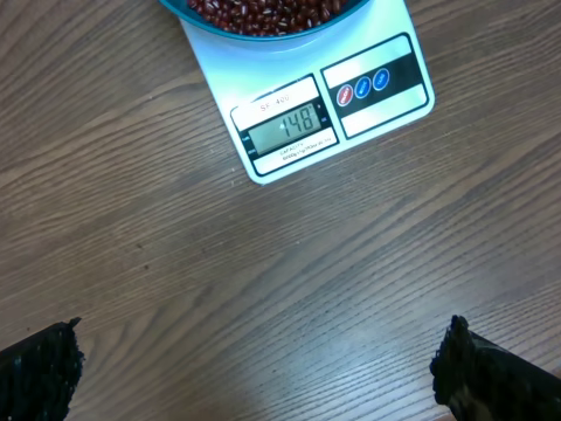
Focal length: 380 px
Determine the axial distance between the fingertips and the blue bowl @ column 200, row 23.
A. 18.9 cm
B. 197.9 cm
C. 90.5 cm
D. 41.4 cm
A
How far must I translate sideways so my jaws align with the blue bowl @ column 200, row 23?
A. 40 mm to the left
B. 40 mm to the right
A
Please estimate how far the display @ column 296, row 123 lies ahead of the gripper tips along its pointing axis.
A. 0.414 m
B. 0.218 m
B
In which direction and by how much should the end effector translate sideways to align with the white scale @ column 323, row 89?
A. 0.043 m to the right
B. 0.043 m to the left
A
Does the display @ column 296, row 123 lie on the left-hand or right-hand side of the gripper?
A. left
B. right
B
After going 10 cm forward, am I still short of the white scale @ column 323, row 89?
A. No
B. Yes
B
